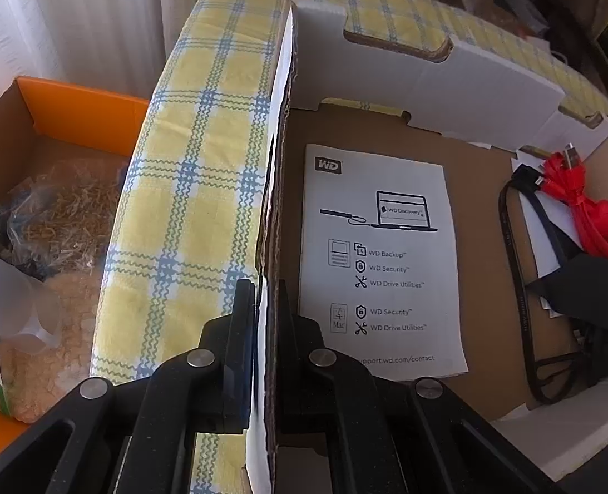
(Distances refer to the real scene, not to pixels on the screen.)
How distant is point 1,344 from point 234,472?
22.3 cm

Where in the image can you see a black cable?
(524,290)

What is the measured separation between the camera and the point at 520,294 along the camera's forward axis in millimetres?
159

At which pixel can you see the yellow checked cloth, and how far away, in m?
(184, 201), 0.147 m

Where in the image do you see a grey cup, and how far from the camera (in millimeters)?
(6, 296), 182 millimeters

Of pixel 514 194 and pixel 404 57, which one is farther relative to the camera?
pixel 514 194

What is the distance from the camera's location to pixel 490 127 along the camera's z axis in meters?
0.176

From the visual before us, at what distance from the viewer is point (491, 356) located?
5.77 inches

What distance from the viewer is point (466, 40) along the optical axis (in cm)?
24.6

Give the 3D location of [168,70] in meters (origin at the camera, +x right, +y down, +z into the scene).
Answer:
(-0.077, -0.102, 0.170)

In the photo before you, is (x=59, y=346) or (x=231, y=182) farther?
(x=59, y=346)

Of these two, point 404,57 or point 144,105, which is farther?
point 144,105

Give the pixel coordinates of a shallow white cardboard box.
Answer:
(279, 157)

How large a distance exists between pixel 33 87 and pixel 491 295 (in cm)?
35.9

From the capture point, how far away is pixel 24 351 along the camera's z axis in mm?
206

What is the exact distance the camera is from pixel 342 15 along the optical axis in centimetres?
11.5

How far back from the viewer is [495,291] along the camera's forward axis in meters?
0.158

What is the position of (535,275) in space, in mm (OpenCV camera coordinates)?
(136, 21, 167)

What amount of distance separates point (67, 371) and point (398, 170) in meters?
0.281

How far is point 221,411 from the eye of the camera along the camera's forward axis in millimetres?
70

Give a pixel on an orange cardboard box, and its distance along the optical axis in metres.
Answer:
(1, 406), 0.181 metres

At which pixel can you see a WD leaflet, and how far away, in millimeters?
[379,262], 146 millimeters

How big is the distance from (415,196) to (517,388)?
4.61 inches
